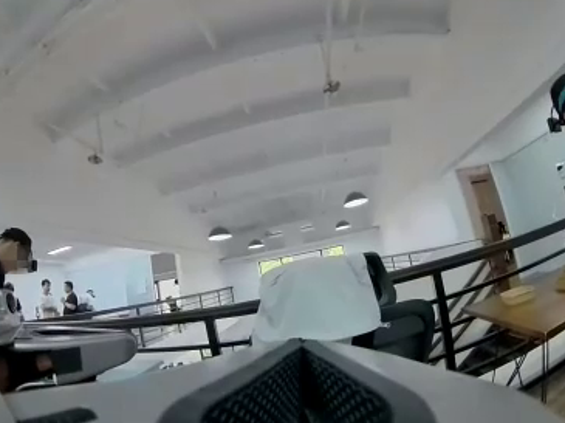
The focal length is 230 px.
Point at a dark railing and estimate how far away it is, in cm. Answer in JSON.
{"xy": [438, 268], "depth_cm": 136.4}
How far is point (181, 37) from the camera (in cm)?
206.8
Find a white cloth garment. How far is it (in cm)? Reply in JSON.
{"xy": [324, 299], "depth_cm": 51.1}
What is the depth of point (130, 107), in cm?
290.7
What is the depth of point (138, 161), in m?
4.09
